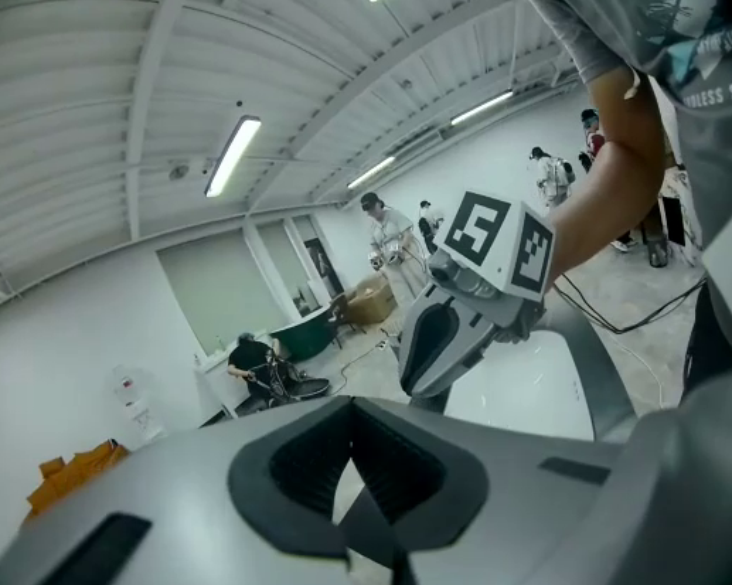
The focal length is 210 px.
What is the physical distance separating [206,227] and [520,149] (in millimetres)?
5585

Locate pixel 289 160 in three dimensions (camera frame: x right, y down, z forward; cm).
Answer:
(-91.4, -162.2, 228.5)

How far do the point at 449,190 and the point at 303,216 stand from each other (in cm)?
302.6

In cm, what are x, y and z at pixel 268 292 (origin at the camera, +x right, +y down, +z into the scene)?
(-165.7, -0.4, 341.2)

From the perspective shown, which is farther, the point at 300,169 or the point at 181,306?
the point at 300,169

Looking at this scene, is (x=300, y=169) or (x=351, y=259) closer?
(x=300, y=169)

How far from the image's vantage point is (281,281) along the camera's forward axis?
3.492 m

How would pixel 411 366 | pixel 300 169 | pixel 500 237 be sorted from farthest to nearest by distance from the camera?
pixel 300 169 → pixel 411 366 → pixel 500 237

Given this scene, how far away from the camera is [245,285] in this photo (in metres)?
3.107

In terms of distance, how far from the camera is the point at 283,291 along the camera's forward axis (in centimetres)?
350.5

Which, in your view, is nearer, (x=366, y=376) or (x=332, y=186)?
(x=366, y=376)

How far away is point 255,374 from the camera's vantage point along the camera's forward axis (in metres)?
1.950

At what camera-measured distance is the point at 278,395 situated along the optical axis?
1948mm

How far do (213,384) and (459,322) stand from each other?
9.409 ft

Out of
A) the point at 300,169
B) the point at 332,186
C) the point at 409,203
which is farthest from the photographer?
the point at 409,203

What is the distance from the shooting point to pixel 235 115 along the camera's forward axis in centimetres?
138.9

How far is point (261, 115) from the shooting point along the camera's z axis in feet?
5.121

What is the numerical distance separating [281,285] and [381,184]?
290.5 cm

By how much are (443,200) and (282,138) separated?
320.4 centimetres

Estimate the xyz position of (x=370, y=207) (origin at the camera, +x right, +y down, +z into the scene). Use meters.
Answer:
(0.040, -0.705, 1.707)

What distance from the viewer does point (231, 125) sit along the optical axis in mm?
1469

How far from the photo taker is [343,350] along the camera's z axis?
2.867 meters

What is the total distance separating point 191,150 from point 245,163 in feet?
2.510
